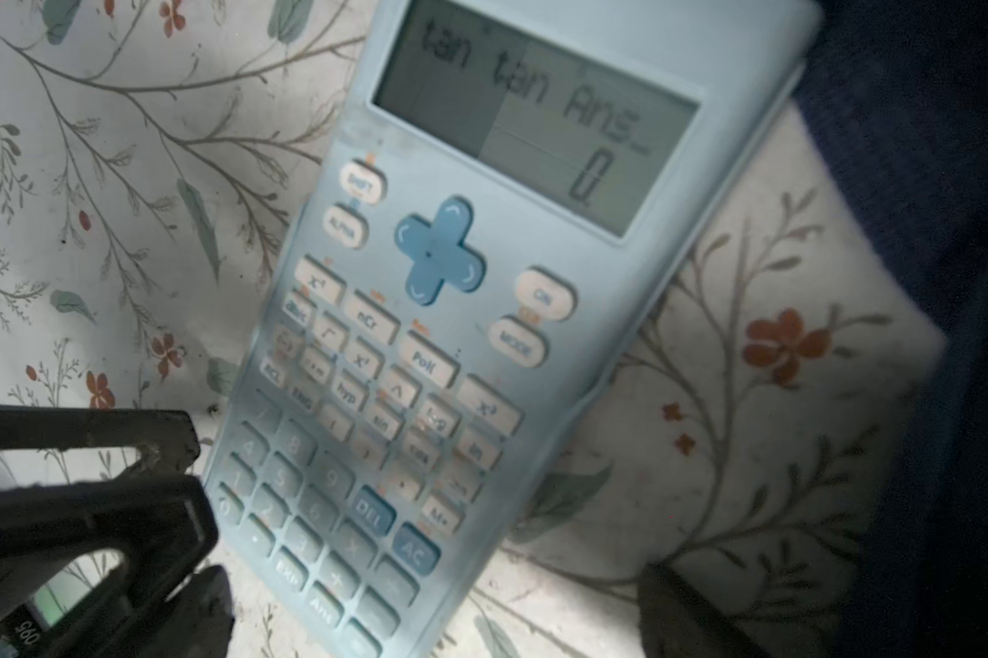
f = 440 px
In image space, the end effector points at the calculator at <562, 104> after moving up.
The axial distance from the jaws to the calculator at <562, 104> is 3 cm.
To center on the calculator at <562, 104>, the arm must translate right.
